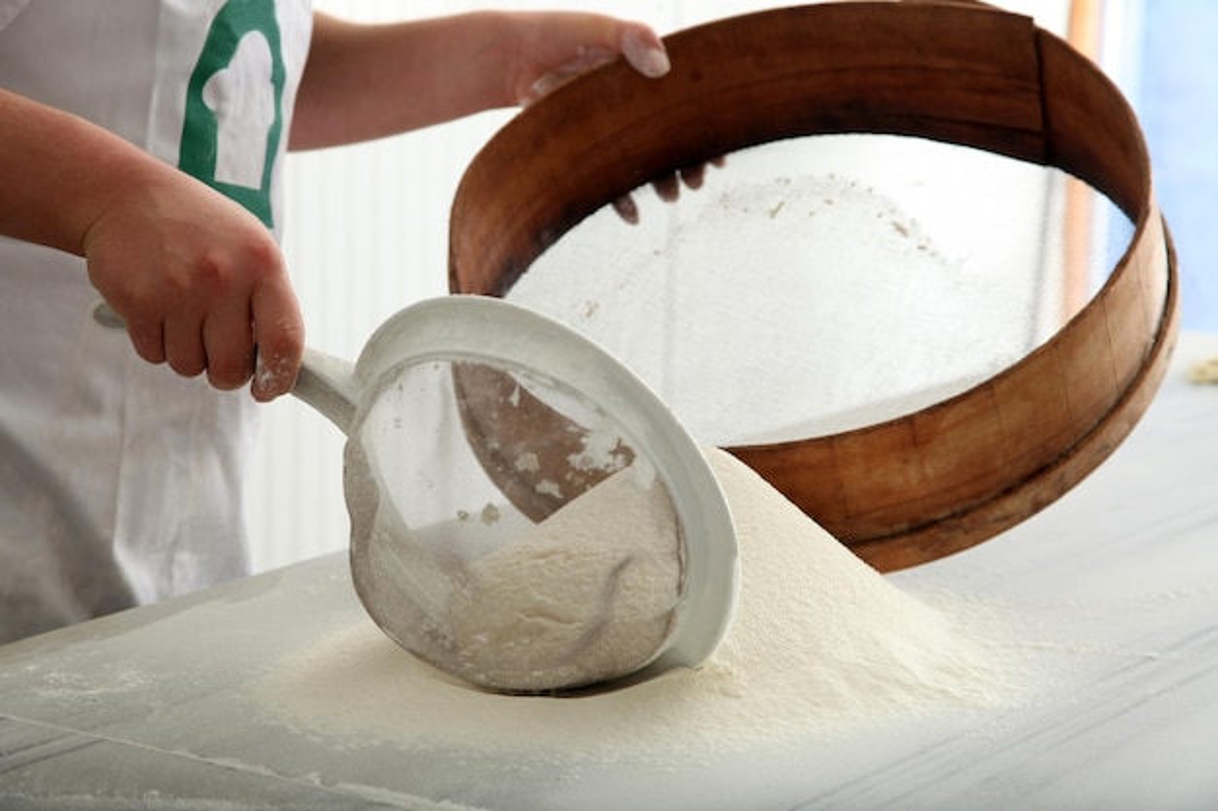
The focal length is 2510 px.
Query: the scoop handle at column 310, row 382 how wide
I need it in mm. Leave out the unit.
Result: 27
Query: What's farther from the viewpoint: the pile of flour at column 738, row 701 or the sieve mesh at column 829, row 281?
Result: sieve mesh
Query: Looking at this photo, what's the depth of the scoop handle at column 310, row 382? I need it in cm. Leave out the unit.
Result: 139.0
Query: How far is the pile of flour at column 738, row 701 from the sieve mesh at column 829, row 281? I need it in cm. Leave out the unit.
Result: 65.6
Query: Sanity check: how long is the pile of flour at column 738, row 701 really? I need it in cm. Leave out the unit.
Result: 40.7
